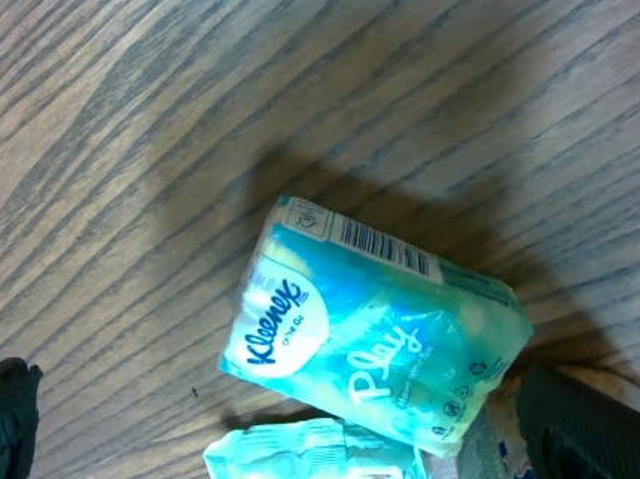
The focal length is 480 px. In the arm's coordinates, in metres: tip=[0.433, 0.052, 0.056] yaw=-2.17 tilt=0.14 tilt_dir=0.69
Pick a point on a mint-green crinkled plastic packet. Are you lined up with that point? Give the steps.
Mint-green crinkled plastic packet: pixel (377, 332)
Where the gripper would land: (306, 293)
Gap right in the picture ~ 0.019 m
Gap up in the picture ~ -0.010 m
Picture right, in the arm's axes = (cos(yaw), sin(yaw)) = (cos(-2.17), sin(-2.17)) = (-0.564, -0.826)
Picture up, in the arm's axes = (-sin(yaw), cos(yaw)) = (0.826, -0.564)
Move = gap right * picture right + gap up * picture up = 0.019 * (-0.564, -0.826) + (-0.010) * (0.826, -0.564) = (-0.019, -0.010) m
New position = tip + move = (0.433, 0.052) + (-0.019, -0.010) = (0.414, 0.042) m
Distance to move = sqrt((-0.019)**2 + (-0.010)**2) = 0.021 m
Lined up (within 0.02 m)? 0.021 >= 0.02, so no
